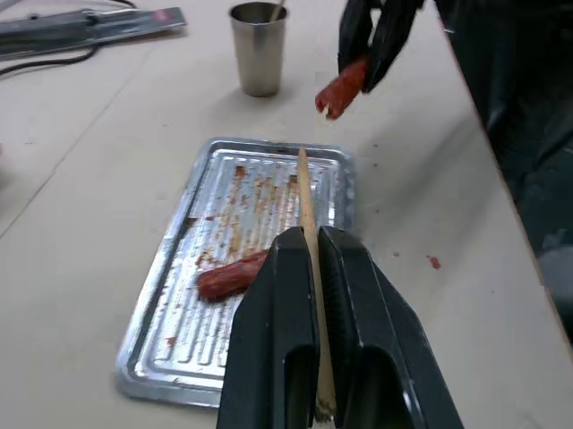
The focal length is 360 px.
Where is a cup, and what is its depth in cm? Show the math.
Location: (258, 46)
Edge pixels: (235, 51), (283, 48)
Size in pixels = √((283 − 235)² + (51 − 48)²) = 48 px
Real size ≈ 5.3 cm
Depth = focal length × real size / size in pixels = 360 × 5.3 / 48 = 39.8 cm
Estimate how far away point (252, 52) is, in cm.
37.2
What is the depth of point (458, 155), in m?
0.335
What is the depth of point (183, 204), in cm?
29.1
